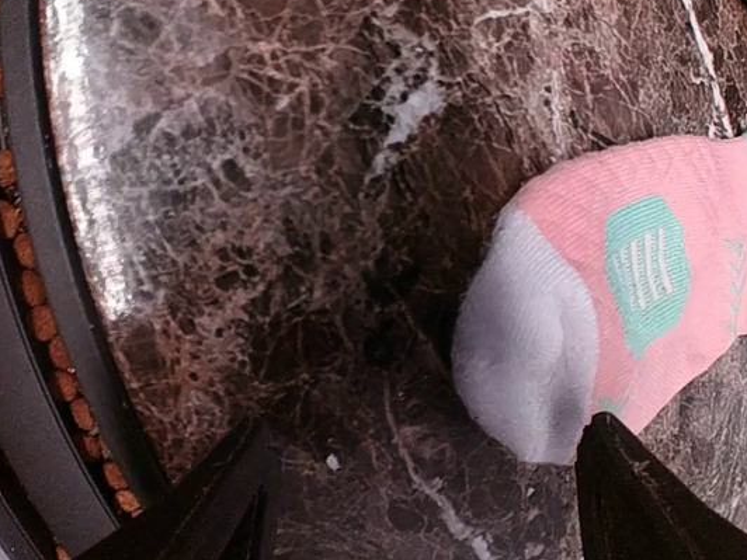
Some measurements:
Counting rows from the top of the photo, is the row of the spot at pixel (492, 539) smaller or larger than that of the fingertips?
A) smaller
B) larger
B
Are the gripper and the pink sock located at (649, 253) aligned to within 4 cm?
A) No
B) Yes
A
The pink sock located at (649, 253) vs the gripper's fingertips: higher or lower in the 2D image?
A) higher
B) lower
A
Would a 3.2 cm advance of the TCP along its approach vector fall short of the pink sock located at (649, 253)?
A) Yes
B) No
A
